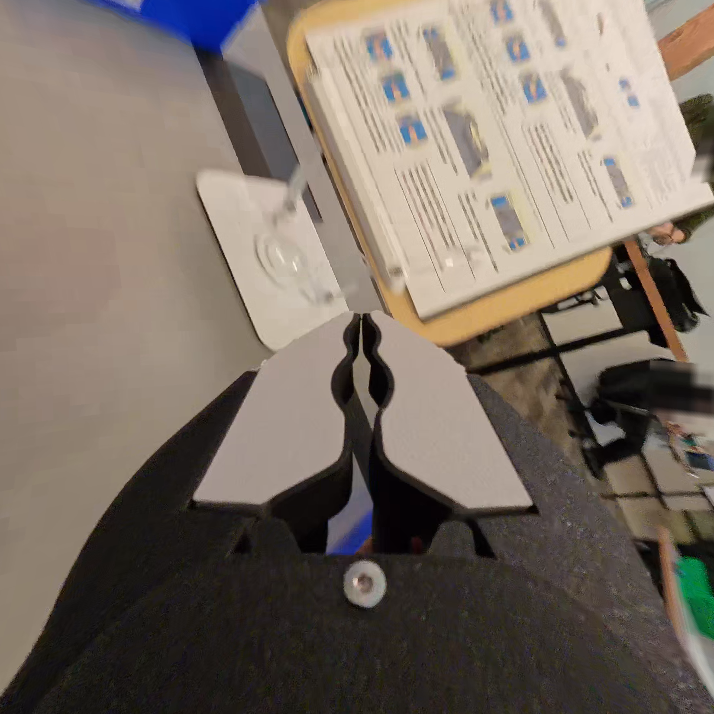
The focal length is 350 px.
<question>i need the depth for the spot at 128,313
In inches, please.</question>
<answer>The spot at 128,313 sits about 12.1 inches away.</answer>
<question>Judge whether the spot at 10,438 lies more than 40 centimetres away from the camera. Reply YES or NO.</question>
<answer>NO</answer>
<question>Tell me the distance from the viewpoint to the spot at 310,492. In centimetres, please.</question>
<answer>Approximately 6.8 centimetres.</answer>
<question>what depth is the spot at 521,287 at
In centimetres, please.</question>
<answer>The spot at 521,287 sits about 33.0 centimetres away.</answer>
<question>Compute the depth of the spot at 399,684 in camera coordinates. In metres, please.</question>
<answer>0.042 metres.</answer>
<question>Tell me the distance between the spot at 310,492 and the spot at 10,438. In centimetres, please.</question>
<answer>Looks like 27.7 centimetres.</answer>
